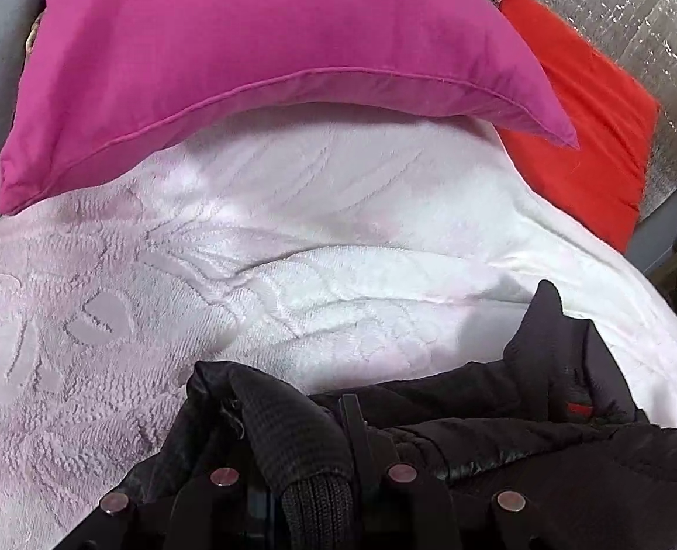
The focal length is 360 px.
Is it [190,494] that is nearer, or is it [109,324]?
[190,494]

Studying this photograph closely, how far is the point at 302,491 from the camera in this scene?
0.240 ft

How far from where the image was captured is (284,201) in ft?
0.780

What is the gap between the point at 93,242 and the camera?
0.201 metres

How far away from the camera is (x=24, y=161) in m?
0.088

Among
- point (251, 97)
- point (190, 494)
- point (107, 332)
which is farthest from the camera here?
point (107, 332)

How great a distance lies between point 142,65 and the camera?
0.095 m

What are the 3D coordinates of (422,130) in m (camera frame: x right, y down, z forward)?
(0.066, -0.112, 0.258)

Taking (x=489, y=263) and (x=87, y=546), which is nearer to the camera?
(x=87, y=546)

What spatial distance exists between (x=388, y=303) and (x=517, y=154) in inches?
14.16

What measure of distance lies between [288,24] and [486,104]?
0.132m

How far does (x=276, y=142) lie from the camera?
0.747 ft

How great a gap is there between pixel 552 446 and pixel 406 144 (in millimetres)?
219

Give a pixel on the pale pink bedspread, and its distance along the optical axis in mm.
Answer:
(72, 358), 145 mm

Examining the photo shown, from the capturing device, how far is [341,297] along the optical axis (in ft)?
0.759

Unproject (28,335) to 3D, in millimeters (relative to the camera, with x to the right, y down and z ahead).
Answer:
(-169, 28, 141)

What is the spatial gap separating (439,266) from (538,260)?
15.0cm

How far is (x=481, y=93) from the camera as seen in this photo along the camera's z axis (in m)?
0.175
